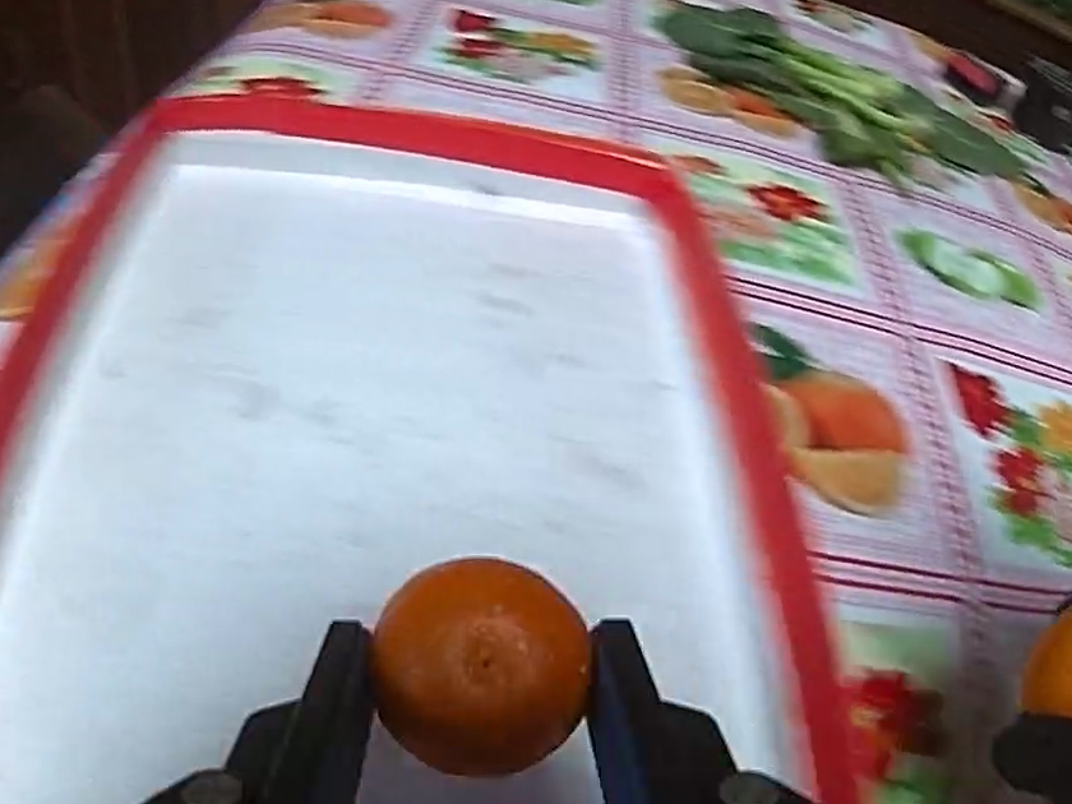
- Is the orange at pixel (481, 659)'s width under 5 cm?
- Yes
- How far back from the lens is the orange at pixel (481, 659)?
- 0.104 m
